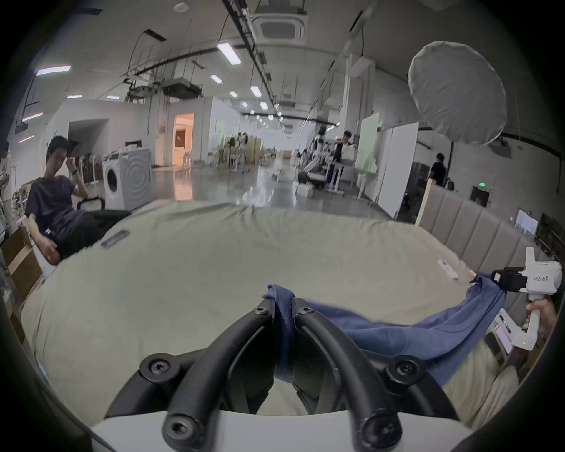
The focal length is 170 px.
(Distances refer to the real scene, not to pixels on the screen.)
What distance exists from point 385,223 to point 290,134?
662.6cm

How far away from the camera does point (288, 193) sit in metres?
3.394

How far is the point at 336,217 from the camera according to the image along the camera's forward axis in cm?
96.9

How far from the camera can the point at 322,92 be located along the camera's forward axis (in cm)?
560.1

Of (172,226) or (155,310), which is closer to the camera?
(155,310)

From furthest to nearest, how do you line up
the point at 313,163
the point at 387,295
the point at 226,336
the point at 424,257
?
the point at 313,163
the point at 424,257
the point at 387,295
the point at 226,336

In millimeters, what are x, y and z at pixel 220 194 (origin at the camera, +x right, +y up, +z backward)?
(-1160, 601, -2969)

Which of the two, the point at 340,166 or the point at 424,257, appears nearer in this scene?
the point at 424,257

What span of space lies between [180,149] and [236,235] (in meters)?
7.488

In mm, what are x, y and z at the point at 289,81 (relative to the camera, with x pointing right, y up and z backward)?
(299, 6356, -5504)

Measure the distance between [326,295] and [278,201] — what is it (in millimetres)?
2551

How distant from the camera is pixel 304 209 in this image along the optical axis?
2.582 m

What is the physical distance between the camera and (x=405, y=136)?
218.2cm

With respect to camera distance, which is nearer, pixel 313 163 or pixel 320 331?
pixel 320 331

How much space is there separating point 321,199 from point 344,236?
8.592 ft

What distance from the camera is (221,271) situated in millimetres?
457

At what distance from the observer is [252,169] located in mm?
5681

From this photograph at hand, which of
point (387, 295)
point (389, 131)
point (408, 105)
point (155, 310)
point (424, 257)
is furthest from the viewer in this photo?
point (408, 105)

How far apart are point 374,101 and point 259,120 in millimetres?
4790

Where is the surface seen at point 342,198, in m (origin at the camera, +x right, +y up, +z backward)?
(1.362, 0.651, -3.634)

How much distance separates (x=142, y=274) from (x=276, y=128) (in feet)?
23.832

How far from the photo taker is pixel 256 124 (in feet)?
20.286

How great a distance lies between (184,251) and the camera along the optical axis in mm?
508
